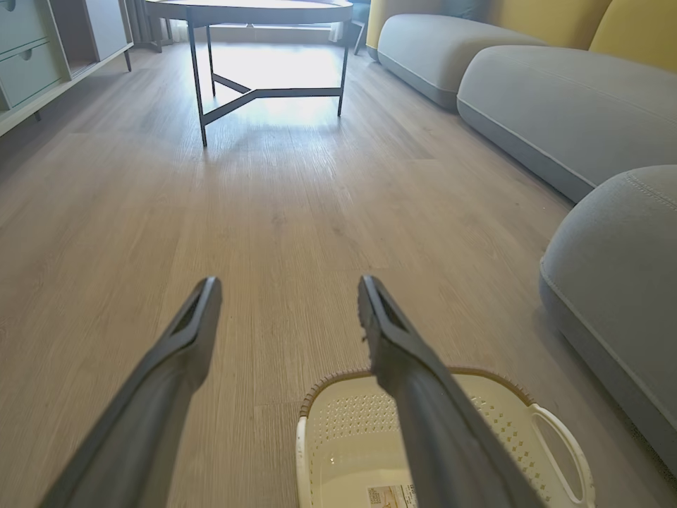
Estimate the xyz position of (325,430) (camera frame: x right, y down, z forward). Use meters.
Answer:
(-0.020, 0.251, 0.498)

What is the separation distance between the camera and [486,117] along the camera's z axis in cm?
147.6

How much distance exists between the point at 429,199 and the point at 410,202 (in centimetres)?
6.7

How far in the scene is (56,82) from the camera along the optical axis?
121.5 centimetres

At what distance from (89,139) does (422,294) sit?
4.585 feet

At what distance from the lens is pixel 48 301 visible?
67.4cm

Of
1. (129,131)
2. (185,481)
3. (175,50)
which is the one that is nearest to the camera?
(185,481)

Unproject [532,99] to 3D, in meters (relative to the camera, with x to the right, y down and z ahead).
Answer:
(0.671, -0.537, 1.242)

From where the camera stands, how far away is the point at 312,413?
1.435 feet

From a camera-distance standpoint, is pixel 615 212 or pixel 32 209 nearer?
pixel 615 212

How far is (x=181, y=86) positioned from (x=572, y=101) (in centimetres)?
186.0

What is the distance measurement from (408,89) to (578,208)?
1743 mm

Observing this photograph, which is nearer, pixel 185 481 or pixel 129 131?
pixel 185 481

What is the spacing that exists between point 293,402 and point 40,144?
1439 mm

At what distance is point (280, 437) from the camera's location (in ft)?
1.749

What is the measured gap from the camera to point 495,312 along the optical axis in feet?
2.583

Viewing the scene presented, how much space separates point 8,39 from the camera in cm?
93.6

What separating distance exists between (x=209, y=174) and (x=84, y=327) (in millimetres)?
654

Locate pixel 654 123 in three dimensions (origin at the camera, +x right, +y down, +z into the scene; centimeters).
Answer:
(77.1, -32.0, 88.2)

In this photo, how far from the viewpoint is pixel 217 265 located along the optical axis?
80.7 cm

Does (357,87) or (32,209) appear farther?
(357,87)

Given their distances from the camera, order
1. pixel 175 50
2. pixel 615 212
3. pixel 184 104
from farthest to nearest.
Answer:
pixel 175 50 → pixel 184 104 → pixel 615 212

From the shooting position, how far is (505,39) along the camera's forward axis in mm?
1649
